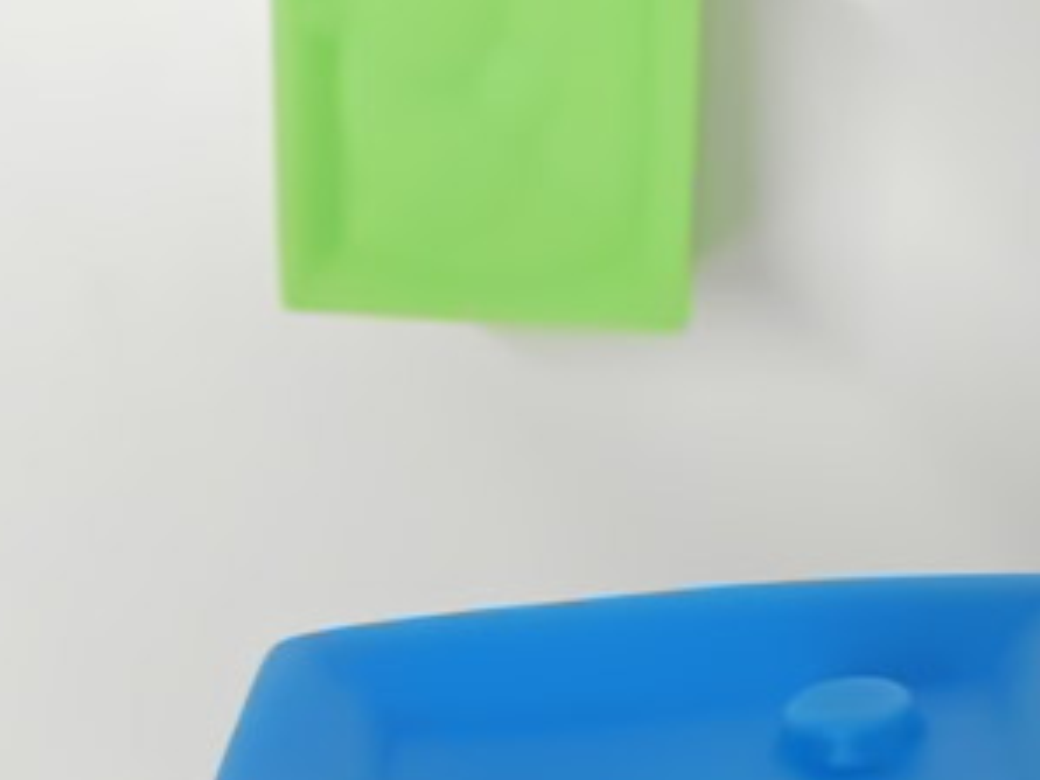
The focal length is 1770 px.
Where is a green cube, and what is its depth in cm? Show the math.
Position in the image: (491, 99)
Edge pixels: (275, 91), (698, 111)
Apparent span = sqrt((698 - 275)**2 + (111 - 91)**2) = 423 px
Physical span ~ 5.4 cm
Distance from the camera = focal length * physical span / apparent span = 1770 * 5.4 / 423 = 22.6 cm
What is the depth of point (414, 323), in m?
0.28
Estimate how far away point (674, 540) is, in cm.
29.5
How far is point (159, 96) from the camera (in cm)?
27.4
